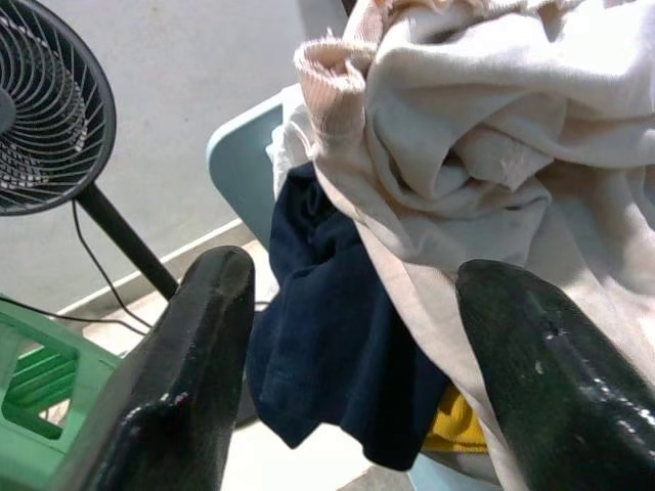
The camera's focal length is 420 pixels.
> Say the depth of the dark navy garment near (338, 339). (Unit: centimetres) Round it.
~19 centimetres.
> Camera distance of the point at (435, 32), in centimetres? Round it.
~11 centimetres.
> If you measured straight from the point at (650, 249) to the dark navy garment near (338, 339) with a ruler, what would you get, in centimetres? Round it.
~12 centimetres.
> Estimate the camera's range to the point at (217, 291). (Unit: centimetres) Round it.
~8 centimetres.
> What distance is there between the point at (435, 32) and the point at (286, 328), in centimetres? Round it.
~14 centimetres.
